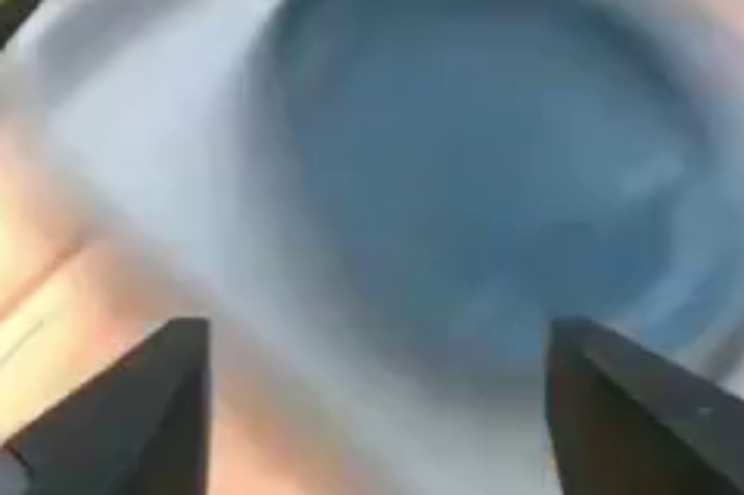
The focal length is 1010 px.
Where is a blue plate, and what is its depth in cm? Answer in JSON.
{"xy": [524, 188], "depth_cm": 49.8}
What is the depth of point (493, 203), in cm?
49.0
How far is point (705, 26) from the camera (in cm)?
58.3
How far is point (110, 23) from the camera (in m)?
0.484
